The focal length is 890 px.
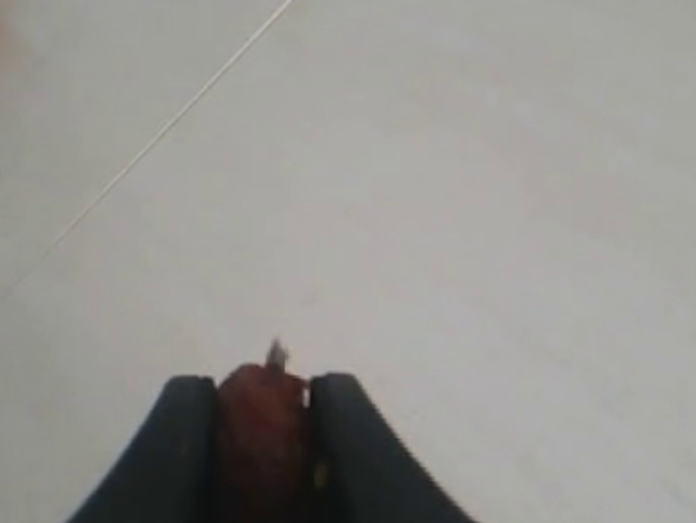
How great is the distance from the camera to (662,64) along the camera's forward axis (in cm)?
47.4

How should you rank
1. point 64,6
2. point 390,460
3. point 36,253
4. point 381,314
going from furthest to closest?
point 64,6 → point 36,253 → point 381,314 → point 390,460

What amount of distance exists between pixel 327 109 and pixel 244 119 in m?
0.07

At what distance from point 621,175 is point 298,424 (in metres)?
0.37

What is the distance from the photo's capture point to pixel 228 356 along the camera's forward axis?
1.669 ft

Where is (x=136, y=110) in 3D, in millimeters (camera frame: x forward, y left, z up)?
(691, 169, 120)

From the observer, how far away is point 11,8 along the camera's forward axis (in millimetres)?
912

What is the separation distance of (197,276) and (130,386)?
7.8 centimetres

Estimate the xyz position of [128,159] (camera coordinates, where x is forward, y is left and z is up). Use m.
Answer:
(0.661, 0.166, 0.077)

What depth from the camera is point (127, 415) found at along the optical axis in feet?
1.71

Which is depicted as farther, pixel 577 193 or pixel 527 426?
pixel 577 193

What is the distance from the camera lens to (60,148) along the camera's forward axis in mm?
716

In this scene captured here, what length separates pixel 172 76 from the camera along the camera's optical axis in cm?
69.2

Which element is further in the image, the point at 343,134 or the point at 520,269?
the point at 343,134

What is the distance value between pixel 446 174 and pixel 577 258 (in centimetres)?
9.7

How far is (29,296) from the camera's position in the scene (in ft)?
2.06

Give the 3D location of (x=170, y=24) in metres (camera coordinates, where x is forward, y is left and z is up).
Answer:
(0.735, 0.150, 0.202)

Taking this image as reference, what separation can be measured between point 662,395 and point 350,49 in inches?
12.50

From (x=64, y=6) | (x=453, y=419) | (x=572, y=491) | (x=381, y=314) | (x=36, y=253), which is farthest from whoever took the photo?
(x=64, y=6)

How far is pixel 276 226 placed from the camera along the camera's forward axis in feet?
1.79

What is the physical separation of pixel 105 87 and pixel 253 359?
34.7cm

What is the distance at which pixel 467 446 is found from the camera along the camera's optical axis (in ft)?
1.36

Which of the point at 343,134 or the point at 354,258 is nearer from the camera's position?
the point at 354,258
